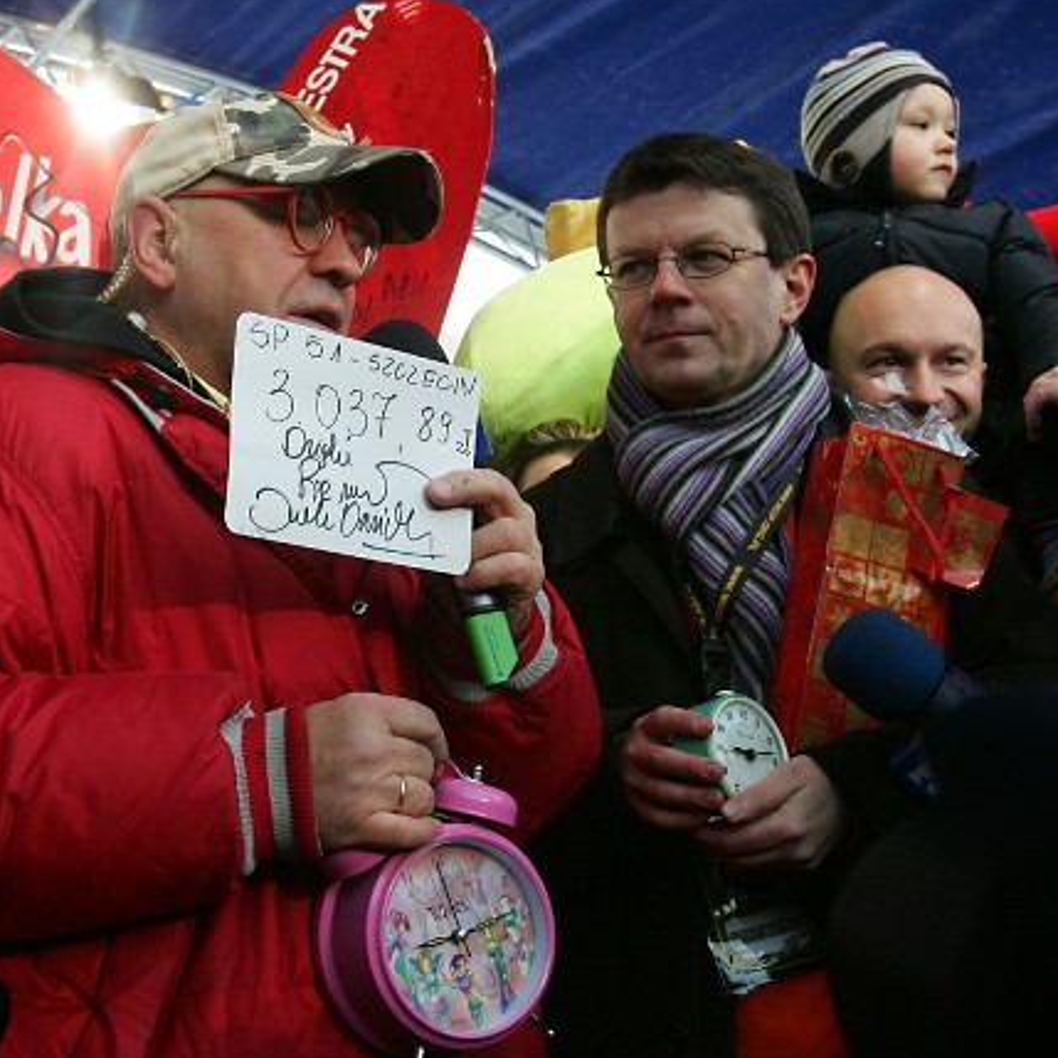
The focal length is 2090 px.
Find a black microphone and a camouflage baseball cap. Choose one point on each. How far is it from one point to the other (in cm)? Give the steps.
Black microphone: pixel (472, 602), depth ≈ 149.2 cm
Camouflage baseball cap: pixel (279, 161), depth ≈ 168.9 cm
Offset across the image ≈ 37.4 cm
Depth offset = 168.9 - 149.2 = 19.7 cm
Straight-line distance = sqrt(offset across the image^2 + depth offset^2) = sqrt(37.4^2 + 19.7^2) = 42.3 cm
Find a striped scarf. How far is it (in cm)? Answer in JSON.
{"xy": [723, 489], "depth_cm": 182.6}
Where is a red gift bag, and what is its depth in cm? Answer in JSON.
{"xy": [871, 561], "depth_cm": 174.4}
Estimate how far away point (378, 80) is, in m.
2.657
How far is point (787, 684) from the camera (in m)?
1.733
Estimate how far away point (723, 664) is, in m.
1.780
